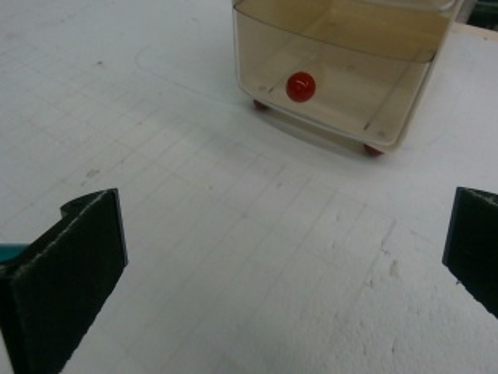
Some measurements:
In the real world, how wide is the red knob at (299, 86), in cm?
1.6 centimetres
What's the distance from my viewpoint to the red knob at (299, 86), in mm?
Somewhere near 193 millimetres.
